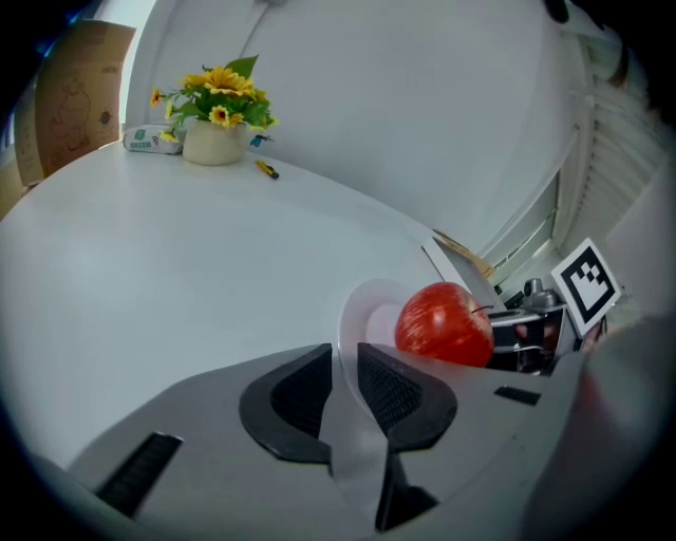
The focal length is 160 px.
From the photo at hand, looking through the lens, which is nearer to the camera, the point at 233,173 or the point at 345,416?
the point at 345,416

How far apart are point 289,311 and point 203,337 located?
65 millimetres

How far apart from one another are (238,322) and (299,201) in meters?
0.210

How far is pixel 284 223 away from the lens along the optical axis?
0.190 metres

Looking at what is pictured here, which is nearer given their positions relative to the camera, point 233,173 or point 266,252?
point 266,252

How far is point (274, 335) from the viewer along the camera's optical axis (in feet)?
0.337

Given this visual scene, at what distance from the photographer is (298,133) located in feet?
1.263

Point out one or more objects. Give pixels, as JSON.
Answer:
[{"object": "red apple", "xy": [443, 323]}, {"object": "white plate", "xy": [369, 310]}]

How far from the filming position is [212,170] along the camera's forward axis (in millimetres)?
200

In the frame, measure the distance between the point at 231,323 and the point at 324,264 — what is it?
10.7cm

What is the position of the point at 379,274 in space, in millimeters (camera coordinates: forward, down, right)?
(208, 7, 53)

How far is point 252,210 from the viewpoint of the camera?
17.9cm

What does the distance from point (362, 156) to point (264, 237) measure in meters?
0.496

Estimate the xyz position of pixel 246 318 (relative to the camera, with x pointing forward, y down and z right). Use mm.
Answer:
(101, 36, -66)

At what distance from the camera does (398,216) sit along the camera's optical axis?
0.458 metres

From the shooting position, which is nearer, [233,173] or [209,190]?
[209,190]

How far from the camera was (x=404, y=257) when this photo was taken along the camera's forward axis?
10.89 inches

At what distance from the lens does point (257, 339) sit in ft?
0.313
